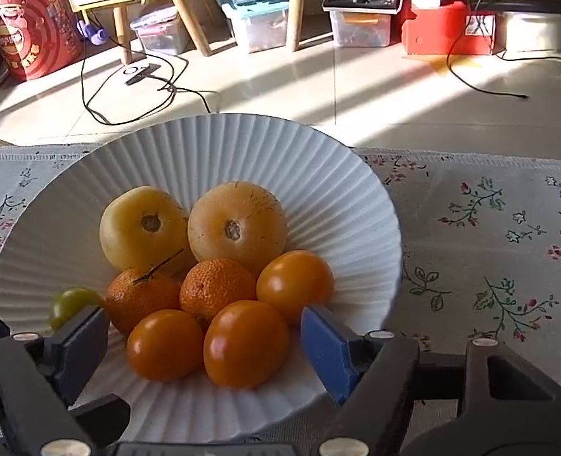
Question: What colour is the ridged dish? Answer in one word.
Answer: White

Question: Distance of the plate near (341,180) relative to the smooth orange fruit near (246,343)?
Answer: approximately 112 mm

Question: Range to the smooth orange fruit near (246,343)?
Answer: approximately 173 mm

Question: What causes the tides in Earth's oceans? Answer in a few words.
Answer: Mainly the Moon's gravity

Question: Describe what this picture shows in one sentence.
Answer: A black and blue gripper reaches over a ridged white dish of fruit on a floral cloth, with plastic boxes and cables on the sunlit floor behind.

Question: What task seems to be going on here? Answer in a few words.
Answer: Picking up fruit with a gripper

Question: What's the depth of pixel (40,154) in this frame?
Answer: approximately 340 mm

